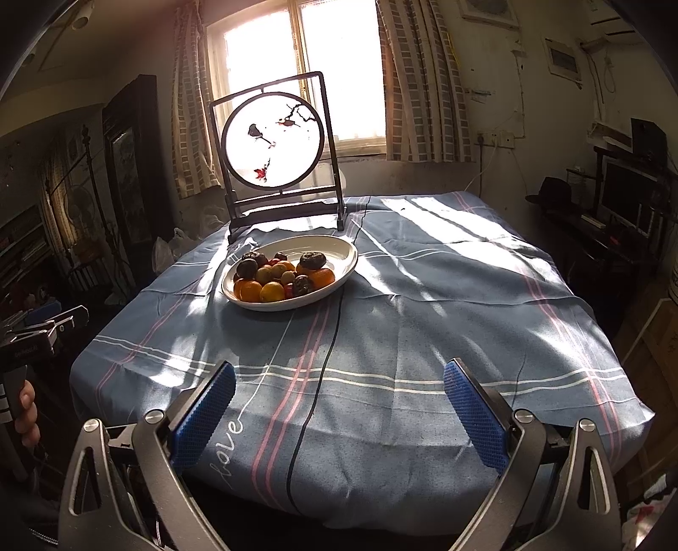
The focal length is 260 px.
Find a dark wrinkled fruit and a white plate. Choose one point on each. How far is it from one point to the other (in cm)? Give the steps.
Dark wrinkled fruit: pixel (312, 261), depth ≈ 41.3 cm
White plate: pixel (342, 255), depth ≈ 51.1 cm
Offset in the image plane ≈ 5.4 cm
Depth offset = 51.1 - 41.3 = 9.8 cm
Total distance = √(offset in the image plane² + depth offset²) = √(5.4² + 9.8²) = 11.2 cm
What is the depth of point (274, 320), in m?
0.387
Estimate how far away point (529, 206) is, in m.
1.157
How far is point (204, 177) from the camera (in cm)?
122.6
